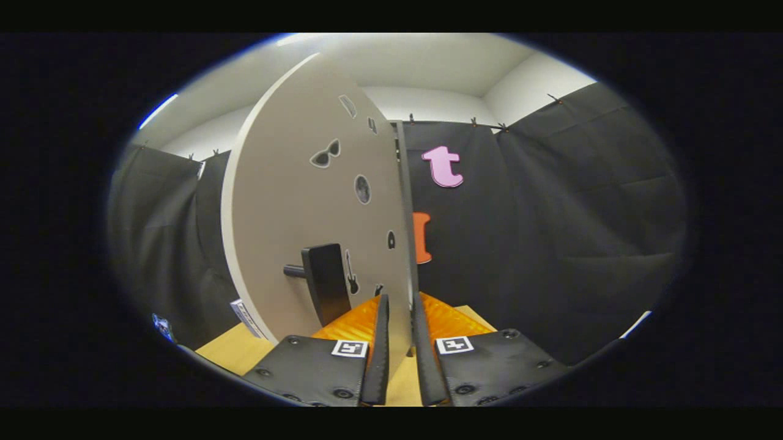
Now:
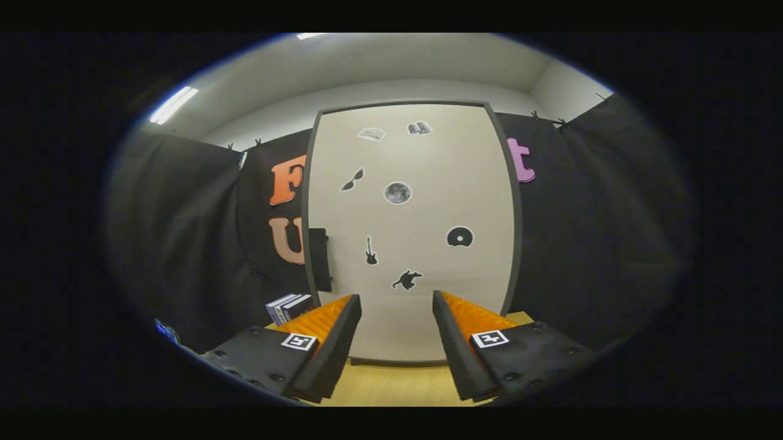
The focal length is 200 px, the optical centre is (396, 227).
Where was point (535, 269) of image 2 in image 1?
[469, 264]
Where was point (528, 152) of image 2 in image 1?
[458, 158]
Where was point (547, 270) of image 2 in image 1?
[482, 265]
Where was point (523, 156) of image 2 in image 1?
[452, 163]
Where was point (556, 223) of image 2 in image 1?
[487, 222]
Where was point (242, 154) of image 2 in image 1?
[201, 164]
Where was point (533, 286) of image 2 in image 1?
[469, 280]
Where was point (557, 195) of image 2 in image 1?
[488, 196]
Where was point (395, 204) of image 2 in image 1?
moved
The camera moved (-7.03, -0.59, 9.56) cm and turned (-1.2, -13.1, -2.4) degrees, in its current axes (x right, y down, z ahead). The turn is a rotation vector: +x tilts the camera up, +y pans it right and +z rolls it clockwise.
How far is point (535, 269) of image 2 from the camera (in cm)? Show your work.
Same point in image 1: (469, 264)
Lens distortion: too large to triangulate
Estimated depth ≈ 71.2 cm
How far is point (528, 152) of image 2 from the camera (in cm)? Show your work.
Same point in image 1: (458, 158)
Lens distortion: too large to triangulate
Estimated depth ≈ 69.5 cm
